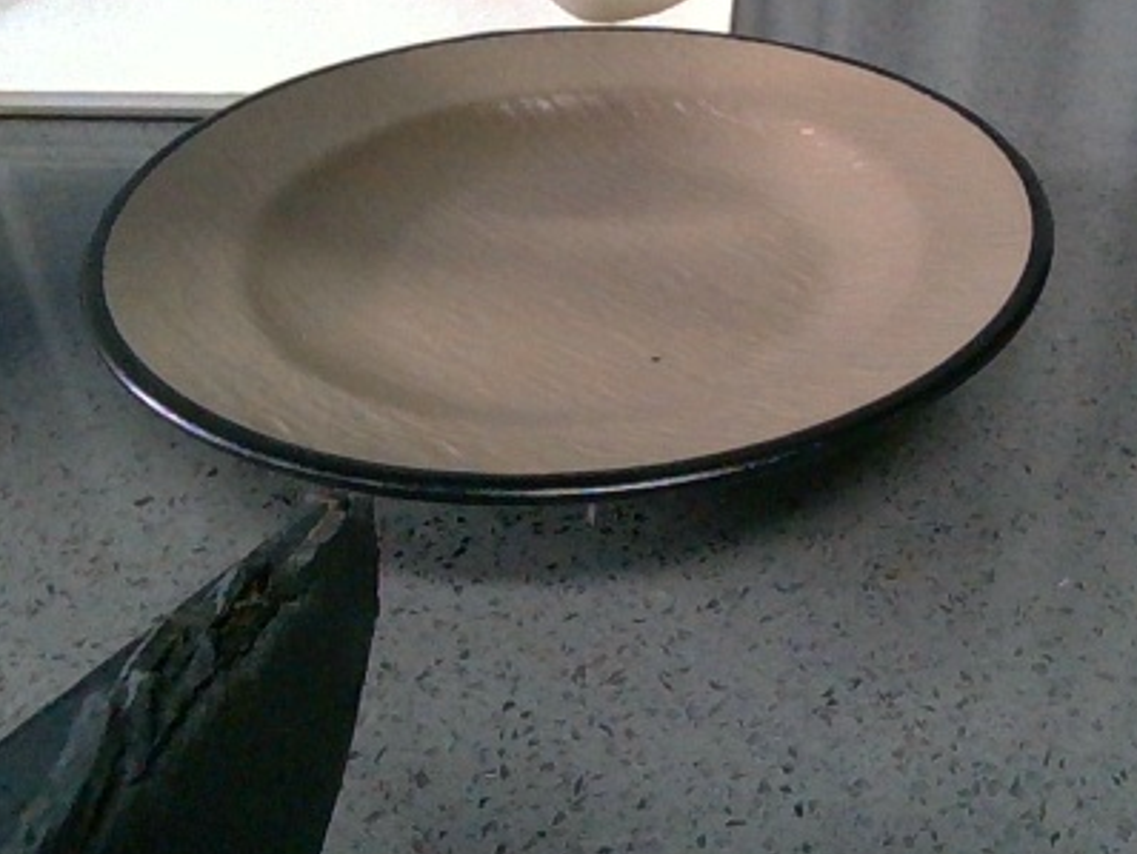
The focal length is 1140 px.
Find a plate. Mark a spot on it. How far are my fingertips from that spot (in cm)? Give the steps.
Where the fingertips would meet: pixel (810, 529), depth: about 10.0 cm
Plate: pixel (584, 261), depth: about 31.5 cm
Ahead = object depth - fingertip depth = 31.5 - 10.0 = 21.5 cm
Right of the fingertips: about -4.6 cm
Down from the fingertips: about -2.6 cm
Straight-line distance = sqrt(ahead^2 + right^2 + down^2) = sqrt(21.5^2 + (-4.6)^2 + (-2.6)^2) = 22.1 cm
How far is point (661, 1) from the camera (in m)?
0.307
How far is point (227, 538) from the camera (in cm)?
24.4
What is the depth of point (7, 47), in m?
0.515
